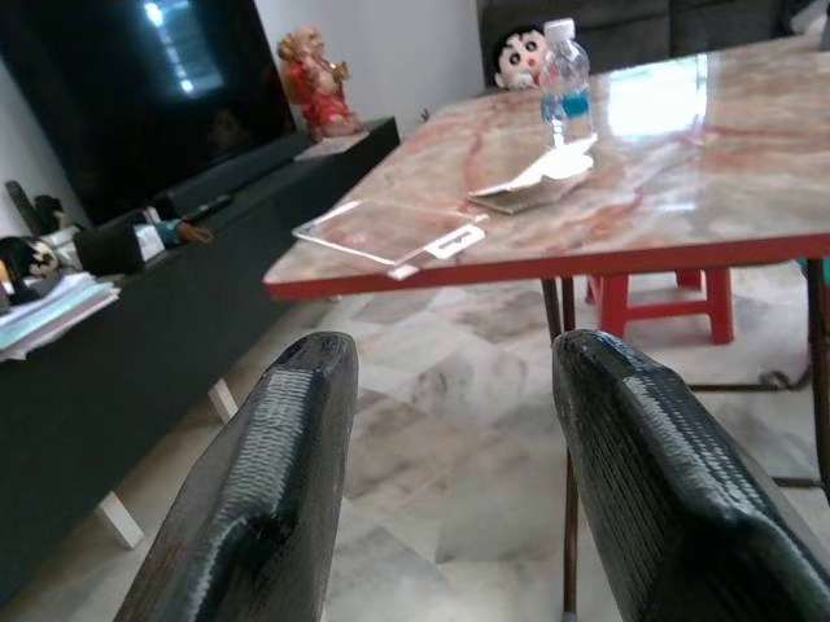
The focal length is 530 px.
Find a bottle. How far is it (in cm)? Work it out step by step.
Location: (566, 68)
Endpoints: (540, 83), (587, 81)
Span in pixels = sqrt((587 - 540)**2 + (83 - 81)**2) = 47 px
Actual span ~ 5.3 cm
Distance = focal length * actual span / span in pixels = 530 * 5.3 / 47 = 59.8 cm
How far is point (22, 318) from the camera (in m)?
0.910
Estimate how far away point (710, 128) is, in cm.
60.2
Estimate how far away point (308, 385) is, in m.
0.071
